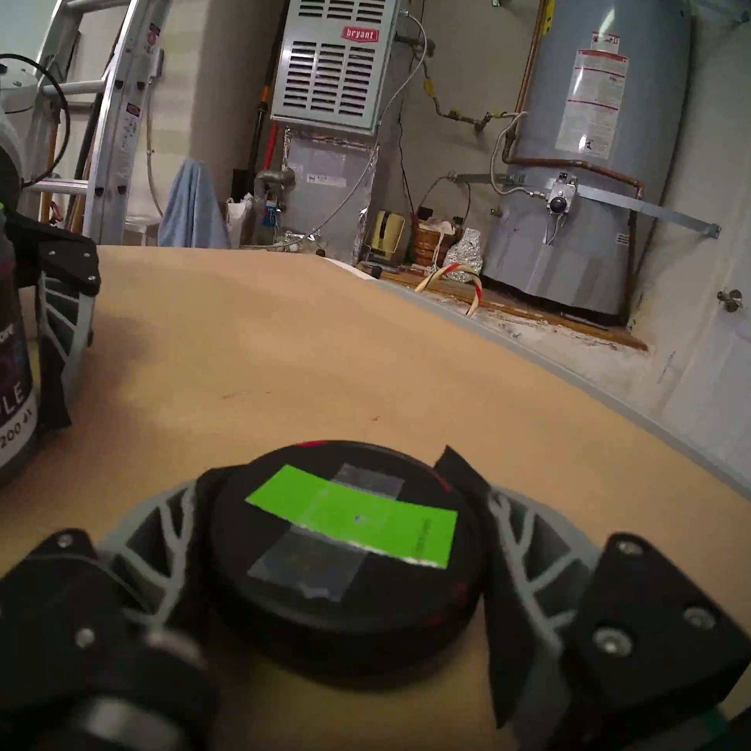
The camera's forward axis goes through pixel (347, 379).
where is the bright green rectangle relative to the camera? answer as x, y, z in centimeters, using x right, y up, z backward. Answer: [1.1, -3.6, -8.8]
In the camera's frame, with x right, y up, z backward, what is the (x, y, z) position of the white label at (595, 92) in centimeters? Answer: [85.9, 98.6, -107.8]
